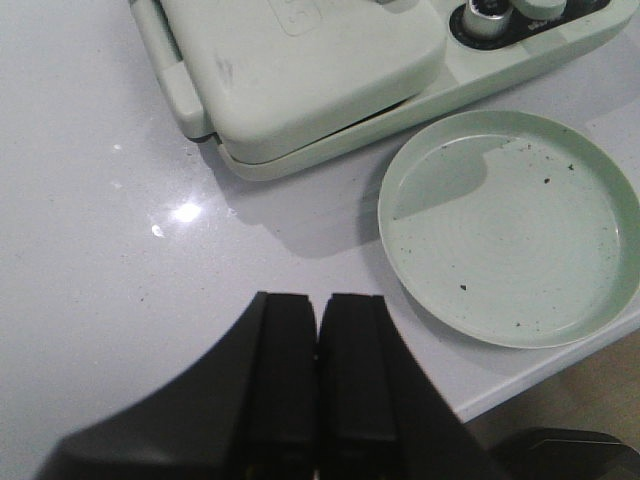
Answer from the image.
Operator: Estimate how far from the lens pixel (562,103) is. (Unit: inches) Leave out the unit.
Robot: 16.3
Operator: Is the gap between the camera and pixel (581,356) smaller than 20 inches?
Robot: Yes
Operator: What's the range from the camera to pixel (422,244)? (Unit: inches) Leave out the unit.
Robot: 14.3
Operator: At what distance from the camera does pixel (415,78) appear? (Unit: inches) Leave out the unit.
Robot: 12.8
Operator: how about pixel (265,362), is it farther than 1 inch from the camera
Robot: Yes
